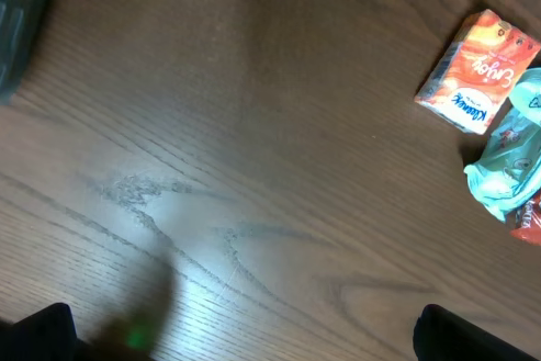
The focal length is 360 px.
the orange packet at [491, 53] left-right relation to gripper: right
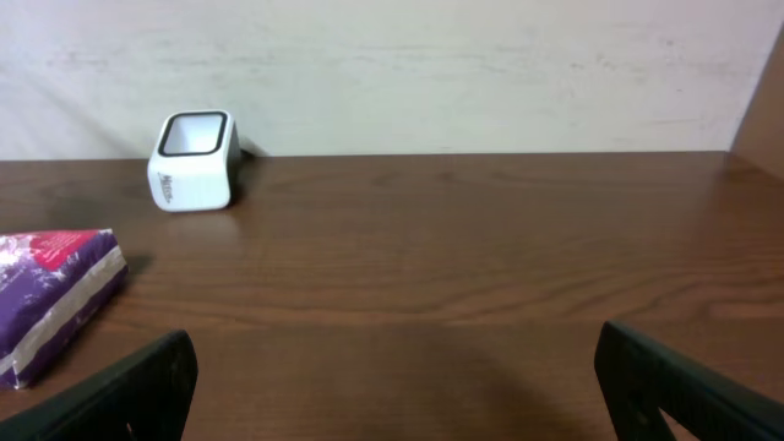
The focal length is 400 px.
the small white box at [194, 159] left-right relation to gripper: left
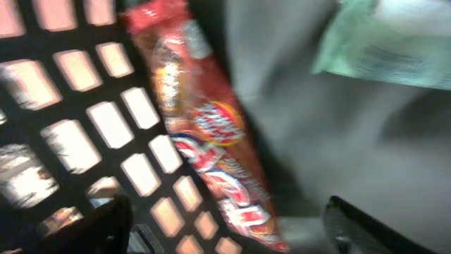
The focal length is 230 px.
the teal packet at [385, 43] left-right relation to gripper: right
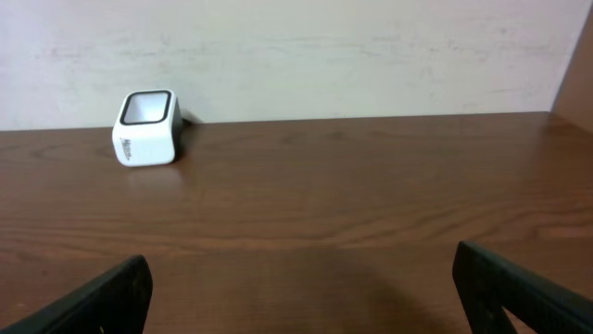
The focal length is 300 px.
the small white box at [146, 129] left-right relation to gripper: left
